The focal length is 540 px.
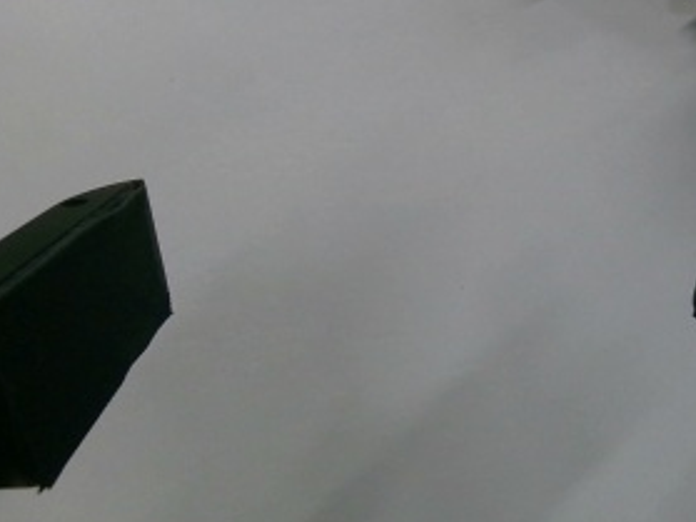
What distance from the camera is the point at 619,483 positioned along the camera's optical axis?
137mm

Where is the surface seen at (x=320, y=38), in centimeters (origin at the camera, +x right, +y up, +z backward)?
(-1.3, 11.2, -27.1)

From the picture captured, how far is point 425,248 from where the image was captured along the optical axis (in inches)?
7.43

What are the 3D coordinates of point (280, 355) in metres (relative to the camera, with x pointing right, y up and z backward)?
(-0.021, -0.030, -0.173)

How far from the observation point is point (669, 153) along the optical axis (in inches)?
7.83

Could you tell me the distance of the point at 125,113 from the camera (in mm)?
254

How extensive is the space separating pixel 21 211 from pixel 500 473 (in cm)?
20.4

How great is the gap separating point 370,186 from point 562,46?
122 millimetres

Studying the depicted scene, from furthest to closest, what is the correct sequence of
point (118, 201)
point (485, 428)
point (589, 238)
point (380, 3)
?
point (380, 3) → point (589, 238) → point (485, 428) → point (118, 201)

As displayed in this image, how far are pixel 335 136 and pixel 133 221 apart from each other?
0.507 feet

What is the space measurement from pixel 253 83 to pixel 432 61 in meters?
0.085

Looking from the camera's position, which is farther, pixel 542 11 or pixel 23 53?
pixel 23 53

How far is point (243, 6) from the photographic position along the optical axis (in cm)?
29.9

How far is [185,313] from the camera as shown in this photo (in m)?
0.187

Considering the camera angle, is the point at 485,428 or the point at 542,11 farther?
the point at 542,11

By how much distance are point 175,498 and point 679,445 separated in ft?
0.455

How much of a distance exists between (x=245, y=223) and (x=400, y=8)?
0.504ft

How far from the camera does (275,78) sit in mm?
256

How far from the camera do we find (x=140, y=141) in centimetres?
24.1

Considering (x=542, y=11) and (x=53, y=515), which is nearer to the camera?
(x=53, y=515)

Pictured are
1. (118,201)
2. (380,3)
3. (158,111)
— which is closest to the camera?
(118,201)

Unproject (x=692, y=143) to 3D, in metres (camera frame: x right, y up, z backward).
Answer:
(0.136, 0.046, -0.200)

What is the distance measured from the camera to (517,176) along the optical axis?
20.2 centimetres
